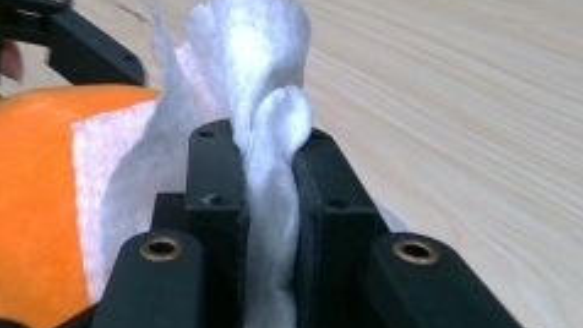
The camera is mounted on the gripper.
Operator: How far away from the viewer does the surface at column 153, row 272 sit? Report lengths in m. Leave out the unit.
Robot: 0.063
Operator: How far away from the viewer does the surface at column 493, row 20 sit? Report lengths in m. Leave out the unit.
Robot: 0.357
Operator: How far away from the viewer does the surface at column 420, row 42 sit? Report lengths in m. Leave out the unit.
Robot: 0.343
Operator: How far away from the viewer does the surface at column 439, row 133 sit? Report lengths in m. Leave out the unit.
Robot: 0.284
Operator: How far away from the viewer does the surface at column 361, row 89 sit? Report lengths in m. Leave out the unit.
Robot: 0.312
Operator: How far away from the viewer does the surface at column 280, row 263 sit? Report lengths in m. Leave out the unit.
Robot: 0.086
